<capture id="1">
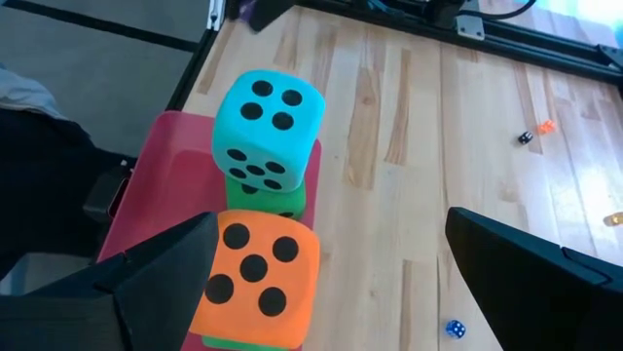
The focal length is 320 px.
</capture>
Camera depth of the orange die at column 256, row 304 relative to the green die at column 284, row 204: closer.
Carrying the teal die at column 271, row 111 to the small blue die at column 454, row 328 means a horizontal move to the right in the frame.
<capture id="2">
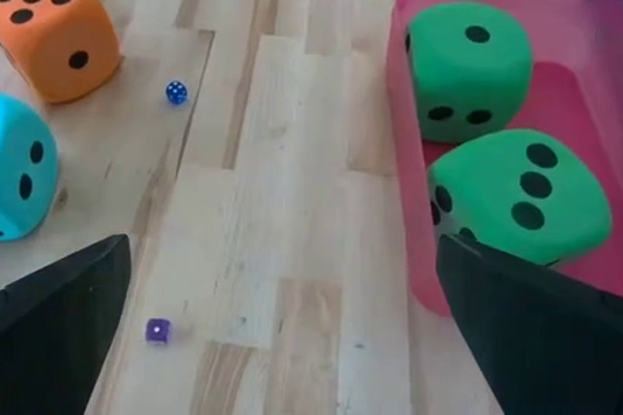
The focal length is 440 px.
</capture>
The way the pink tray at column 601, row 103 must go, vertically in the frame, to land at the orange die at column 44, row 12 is up.
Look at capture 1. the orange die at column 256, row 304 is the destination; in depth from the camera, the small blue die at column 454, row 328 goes closer
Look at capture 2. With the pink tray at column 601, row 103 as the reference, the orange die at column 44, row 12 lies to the left in the picture.
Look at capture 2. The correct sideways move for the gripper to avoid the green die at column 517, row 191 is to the left.
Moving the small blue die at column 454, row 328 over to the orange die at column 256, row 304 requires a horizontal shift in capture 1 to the left.
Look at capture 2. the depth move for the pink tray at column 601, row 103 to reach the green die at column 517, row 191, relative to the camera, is closer
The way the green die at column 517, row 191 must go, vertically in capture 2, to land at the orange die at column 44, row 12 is up.
